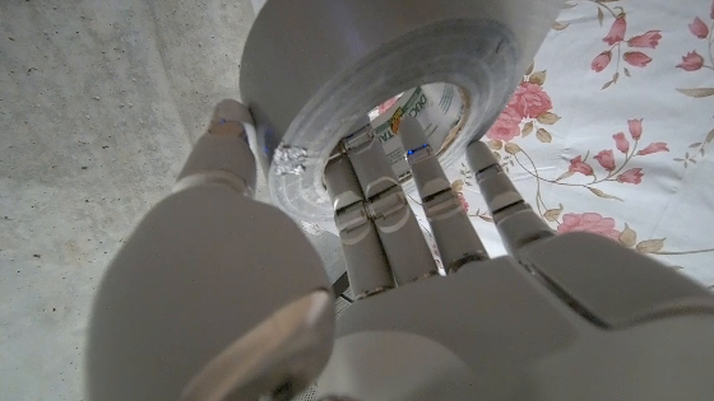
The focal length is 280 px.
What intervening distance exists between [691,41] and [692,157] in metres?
0.107

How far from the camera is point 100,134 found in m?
0.695

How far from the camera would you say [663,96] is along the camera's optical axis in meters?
0.292

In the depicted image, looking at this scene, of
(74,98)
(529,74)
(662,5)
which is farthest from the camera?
(74,98)

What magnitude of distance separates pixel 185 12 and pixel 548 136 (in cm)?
88.2

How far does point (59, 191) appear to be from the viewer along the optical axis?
66.3 cm

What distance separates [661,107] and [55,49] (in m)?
1.025

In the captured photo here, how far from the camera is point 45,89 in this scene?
619 mm

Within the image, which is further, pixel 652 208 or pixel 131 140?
pixel 131 140

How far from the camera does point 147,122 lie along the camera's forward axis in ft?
2.476

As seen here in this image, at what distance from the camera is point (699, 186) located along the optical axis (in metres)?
0.293

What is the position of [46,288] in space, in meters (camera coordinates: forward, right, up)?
(0.675, -0.720, -0.189)

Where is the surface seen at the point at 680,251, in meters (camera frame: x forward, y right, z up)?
(0.317, 0.379, -0.055)

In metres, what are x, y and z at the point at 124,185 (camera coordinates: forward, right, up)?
(0.746, -0.595, 0.035)

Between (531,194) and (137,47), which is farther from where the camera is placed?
(137,47)

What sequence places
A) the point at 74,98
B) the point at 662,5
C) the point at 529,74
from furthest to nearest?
the point at 74,98
the point at 529,74
the point at 662,5

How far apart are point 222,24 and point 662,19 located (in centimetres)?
92.3

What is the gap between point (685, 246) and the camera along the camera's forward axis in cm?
31.3

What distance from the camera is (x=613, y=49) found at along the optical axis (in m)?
0.306

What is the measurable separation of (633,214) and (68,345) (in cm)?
117.5

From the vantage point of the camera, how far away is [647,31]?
286 mm

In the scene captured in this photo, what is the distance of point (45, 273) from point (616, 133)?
3.612ft
